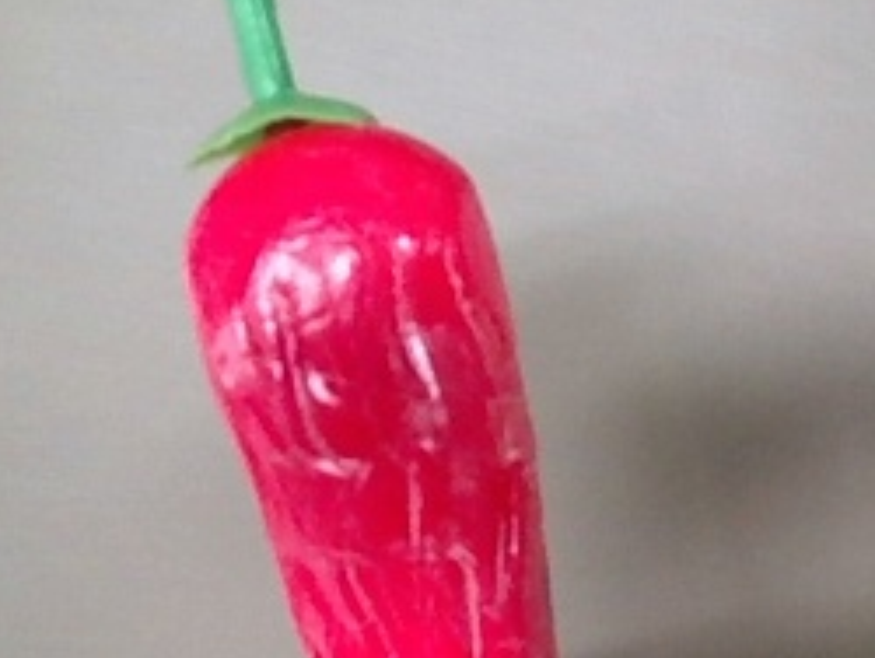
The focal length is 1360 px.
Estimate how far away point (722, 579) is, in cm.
24.9
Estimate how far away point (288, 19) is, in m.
0.24
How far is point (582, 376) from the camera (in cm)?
24.7
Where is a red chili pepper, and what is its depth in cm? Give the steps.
Pixel: (355, 323)
Opposite edges: (287, 588), (542, 539)
Apparent size = √((542 - 287)² + (588 - 539)²) = 260 px
Real size ≈ 2.3 cm
Distance = focal length · real size / apparent size = 1360 · 2.3 / 260 = 12.0 cm
